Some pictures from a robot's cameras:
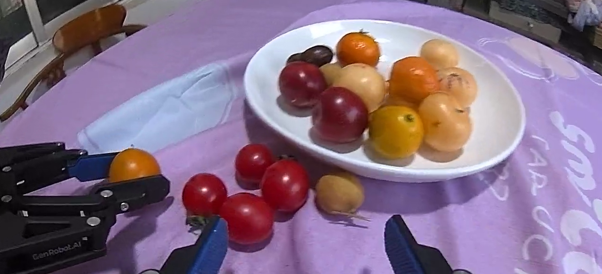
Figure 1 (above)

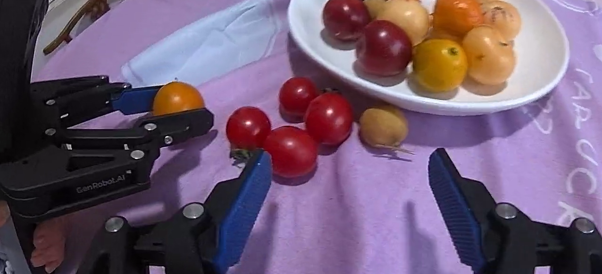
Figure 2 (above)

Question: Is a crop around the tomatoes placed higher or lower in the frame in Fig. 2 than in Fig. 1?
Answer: Higher.

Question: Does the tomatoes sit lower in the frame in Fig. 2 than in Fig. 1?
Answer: No.

